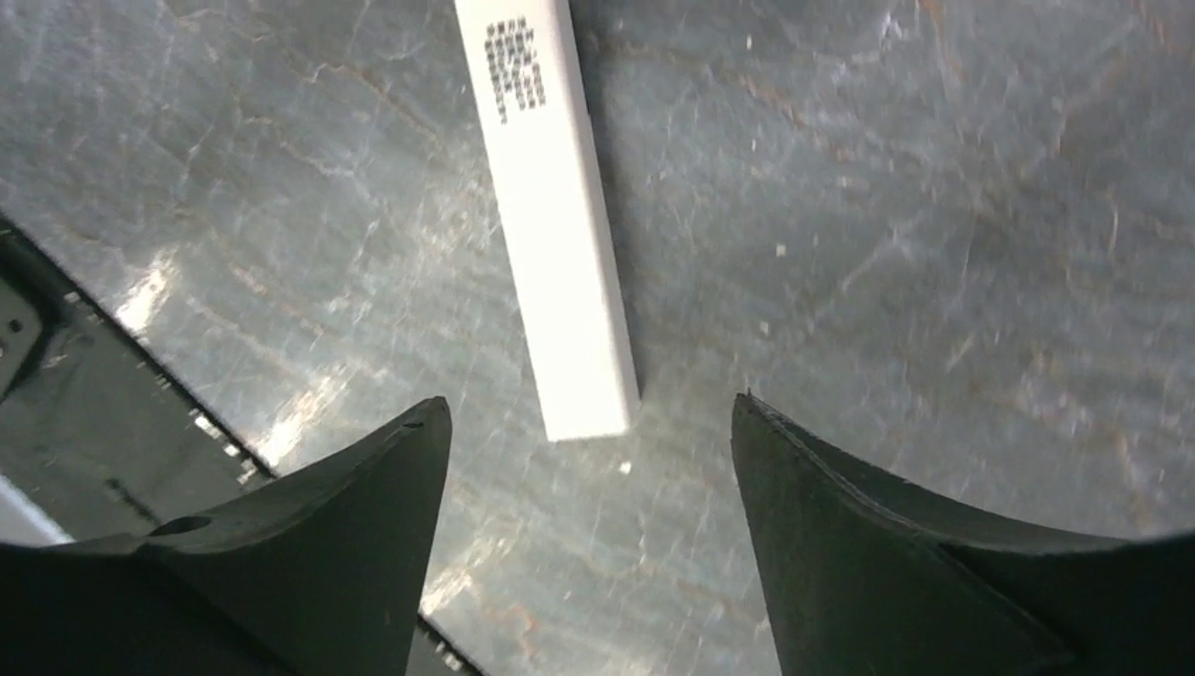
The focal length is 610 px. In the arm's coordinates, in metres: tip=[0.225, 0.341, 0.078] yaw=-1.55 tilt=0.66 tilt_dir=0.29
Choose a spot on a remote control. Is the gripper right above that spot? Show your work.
Remote control: pixel (560, 254)
Where the gripper would land: (619, 356)
Offset right in the image ≈ -0.018 m
Offset up in the image ≈ 0.032 m
Image right, in the arm's axes = (cos(yaw), sin(yaw)) = (cos(-1.55), sin(-1.55)) = (0.021, -1.000)
Image up, in the arm's axes = (-sin(yaw), cos(yaw)) = (1.000, 0.021)
Move = offset right × image right + offset up × image up = -0.018 × (0.021, -1.000) + 0.032 × (1.000, 0.021) = (0.032, 0.019) m
New position = tip + move = (0.225, 0.341) + (0.032, 0.019) = (0.257, 0.360) m
Length of the move = √(0.032² + 0.019²) = 0.037 m
Lined up (within 0.02 m)? 0.037 ≥ 0.02, so no
